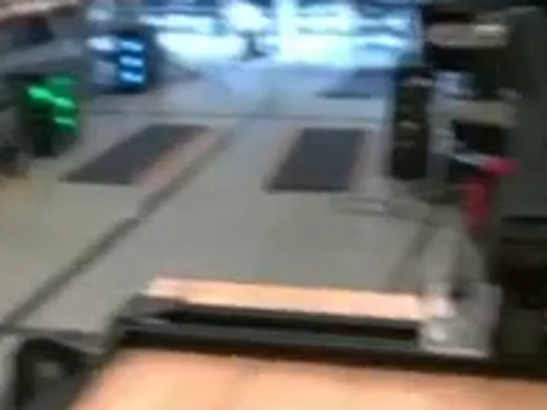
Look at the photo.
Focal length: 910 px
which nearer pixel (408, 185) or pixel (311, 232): Pixel (311, 232)
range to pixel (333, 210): 3.9 m
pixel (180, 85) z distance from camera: 6.1 m
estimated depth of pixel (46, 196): 4.2 m
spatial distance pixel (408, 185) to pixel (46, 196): 1.7 m
